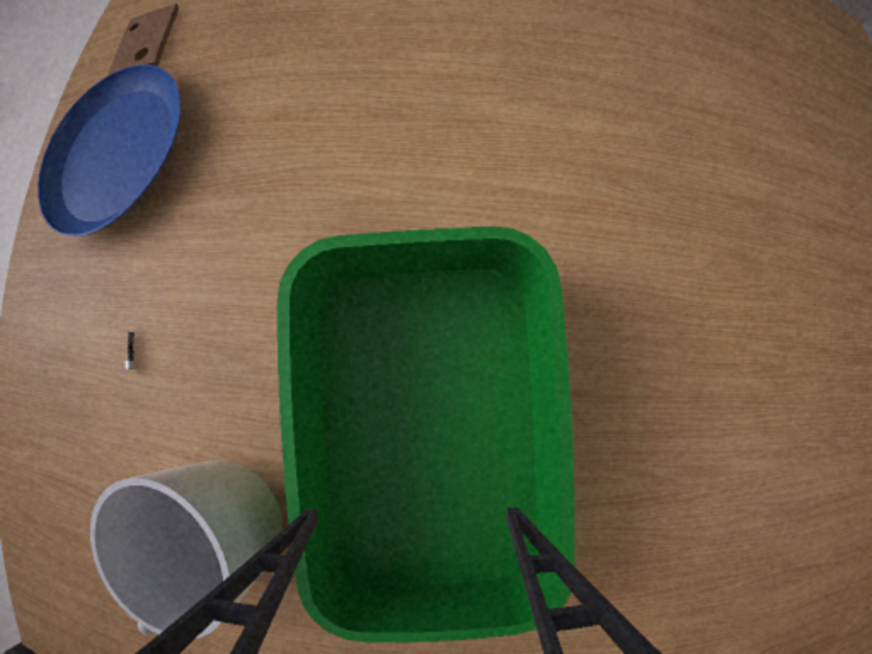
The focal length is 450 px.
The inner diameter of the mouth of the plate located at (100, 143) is 16.2 centimetres.
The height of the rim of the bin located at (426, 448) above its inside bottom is 6.1 centimetres.
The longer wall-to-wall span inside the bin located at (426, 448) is 20.1 centimetres.
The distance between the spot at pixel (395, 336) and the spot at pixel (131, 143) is 28.4 centimetres.
